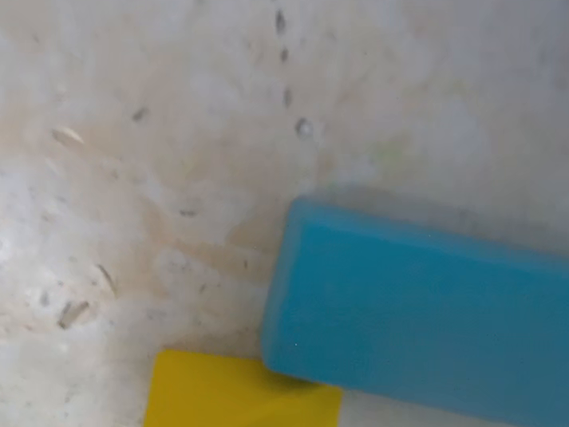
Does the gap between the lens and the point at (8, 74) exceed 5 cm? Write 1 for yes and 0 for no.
1
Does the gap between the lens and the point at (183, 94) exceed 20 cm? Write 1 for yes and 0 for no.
0
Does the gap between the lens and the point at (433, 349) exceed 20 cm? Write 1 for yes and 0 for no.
0
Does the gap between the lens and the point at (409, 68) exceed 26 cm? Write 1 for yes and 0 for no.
0
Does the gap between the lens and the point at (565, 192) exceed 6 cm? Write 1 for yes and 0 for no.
1
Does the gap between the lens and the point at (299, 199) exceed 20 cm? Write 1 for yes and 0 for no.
0
